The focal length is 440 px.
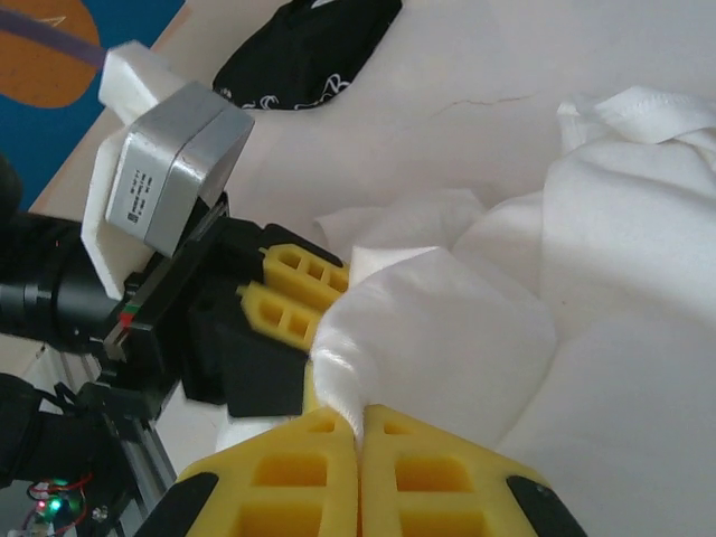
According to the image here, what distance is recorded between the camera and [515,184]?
0.314m

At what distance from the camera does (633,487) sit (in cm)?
17.7

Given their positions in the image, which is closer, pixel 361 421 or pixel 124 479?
pixel 361 421

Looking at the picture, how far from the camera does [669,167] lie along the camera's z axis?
0.210m

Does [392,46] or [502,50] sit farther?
[392,46]

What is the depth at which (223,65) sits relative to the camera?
664mm

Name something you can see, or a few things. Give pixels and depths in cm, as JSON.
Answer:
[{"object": "black folded garment", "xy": [309, 49], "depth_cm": 49.8}]

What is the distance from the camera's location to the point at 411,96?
435 mm

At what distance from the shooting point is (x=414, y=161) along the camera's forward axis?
1.271 feet

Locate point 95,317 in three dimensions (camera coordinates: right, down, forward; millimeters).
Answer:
(-102, 19, 171)

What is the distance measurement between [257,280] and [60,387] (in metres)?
0.441

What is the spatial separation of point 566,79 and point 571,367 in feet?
0.785

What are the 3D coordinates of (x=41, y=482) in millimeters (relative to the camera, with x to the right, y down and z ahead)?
(-304, 207, 421)

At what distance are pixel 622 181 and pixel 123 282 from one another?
226 mm

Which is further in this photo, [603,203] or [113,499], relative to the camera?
[113,499]

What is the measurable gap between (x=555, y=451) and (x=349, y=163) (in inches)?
12.93

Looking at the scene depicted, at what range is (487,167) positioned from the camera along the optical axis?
0.337 meters

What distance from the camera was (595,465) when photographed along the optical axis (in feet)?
0.594
